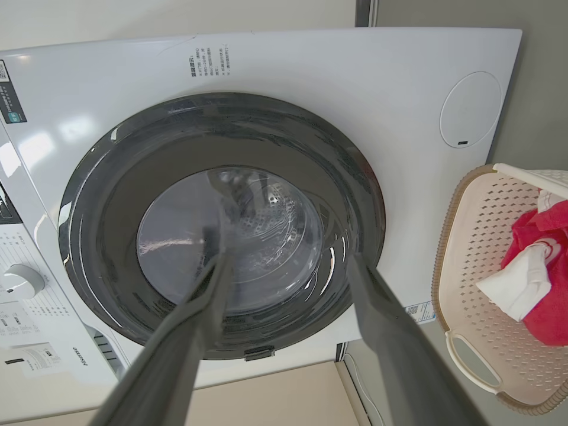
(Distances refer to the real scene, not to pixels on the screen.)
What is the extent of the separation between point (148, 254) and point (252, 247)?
0.180 meters

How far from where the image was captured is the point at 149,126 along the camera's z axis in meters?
0.364

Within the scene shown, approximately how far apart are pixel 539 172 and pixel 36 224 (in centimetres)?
67.1

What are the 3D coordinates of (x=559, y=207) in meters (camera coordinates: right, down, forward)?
(0.313, -0.006, 0.319)

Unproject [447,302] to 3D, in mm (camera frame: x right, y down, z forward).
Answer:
(294, 161, 505)

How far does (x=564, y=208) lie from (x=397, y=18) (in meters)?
0.697

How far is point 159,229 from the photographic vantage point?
1.562ft

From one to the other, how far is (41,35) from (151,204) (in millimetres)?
612

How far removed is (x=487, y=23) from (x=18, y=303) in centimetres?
99.6

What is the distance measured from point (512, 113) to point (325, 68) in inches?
13.48

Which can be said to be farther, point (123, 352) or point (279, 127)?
point (123, 352)

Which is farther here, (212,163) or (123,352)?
(123,352)

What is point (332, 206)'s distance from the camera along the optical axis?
48.0cm

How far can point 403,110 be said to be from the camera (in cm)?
46.6

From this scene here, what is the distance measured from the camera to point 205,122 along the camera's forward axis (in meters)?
0.379

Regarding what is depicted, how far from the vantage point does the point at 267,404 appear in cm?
148.6

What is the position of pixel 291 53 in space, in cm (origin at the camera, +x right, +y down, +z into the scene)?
(1.1, -21.0, 40.0)

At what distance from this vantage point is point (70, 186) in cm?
37.2

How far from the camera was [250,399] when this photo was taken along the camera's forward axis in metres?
1.516

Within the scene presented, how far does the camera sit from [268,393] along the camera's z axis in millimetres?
1532

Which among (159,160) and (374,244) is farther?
(374,244)
